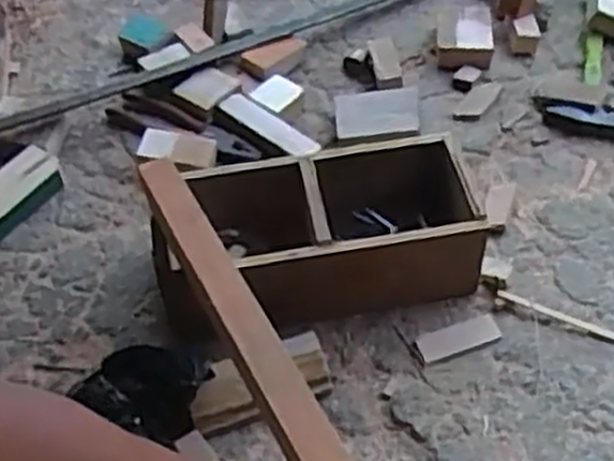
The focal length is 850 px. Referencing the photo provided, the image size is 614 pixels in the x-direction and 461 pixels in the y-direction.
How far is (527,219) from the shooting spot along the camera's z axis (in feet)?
2.91

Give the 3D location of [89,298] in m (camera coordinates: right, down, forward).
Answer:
(-0.215, 0.067, 0.842)

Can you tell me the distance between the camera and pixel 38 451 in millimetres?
294

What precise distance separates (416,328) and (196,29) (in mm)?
485

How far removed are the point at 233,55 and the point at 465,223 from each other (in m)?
0.41

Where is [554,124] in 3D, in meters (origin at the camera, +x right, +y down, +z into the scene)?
(0.284, -0.121, 0.969)

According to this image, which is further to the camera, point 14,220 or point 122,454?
point 14,220

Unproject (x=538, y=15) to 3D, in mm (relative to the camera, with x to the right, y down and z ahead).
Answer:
(288, -267, 1050)

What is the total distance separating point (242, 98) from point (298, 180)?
0.21 metres

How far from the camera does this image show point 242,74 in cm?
101.1

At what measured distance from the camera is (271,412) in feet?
1.86

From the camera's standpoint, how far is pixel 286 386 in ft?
1.89

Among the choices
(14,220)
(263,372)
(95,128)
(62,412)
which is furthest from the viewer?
(95,128)

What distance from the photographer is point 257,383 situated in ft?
1.91

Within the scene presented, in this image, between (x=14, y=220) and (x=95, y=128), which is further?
(x=95, y=128)

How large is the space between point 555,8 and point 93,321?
67.7 cm

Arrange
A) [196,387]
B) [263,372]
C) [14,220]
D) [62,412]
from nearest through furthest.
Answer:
1. [62,412]
2. [263,372]
3. [196,387]
4. [14,220]

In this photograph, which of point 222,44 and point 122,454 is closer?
point 122,454

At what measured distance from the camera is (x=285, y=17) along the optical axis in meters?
1.09

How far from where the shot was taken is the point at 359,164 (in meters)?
0.83

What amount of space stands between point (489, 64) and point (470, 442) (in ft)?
1.60

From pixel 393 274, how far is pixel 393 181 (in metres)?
0.11

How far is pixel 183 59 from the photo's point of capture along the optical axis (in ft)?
3.33
